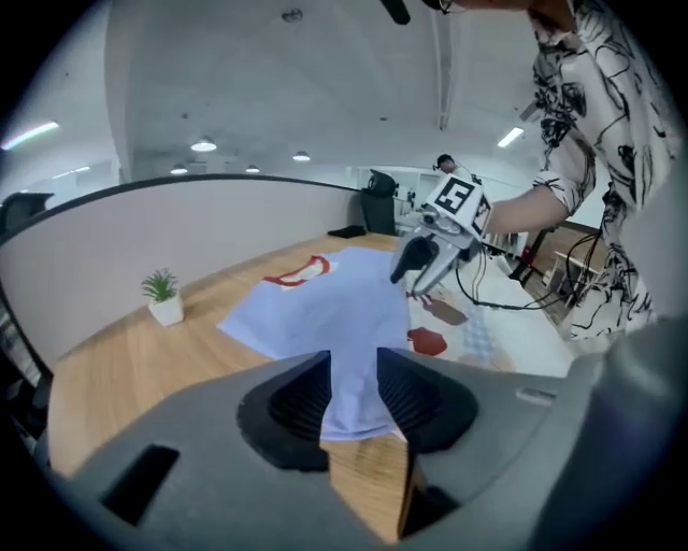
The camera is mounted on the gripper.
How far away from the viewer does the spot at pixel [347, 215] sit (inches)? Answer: 37.8
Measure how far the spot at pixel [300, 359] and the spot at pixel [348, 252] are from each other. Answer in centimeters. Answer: 45.2
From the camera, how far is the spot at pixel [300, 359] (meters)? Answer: 0.080
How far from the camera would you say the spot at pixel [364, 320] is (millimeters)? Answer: 240
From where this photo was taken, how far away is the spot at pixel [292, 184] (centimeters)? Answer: 52.2
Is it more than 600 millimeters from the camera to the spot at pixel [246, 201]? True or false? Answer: false
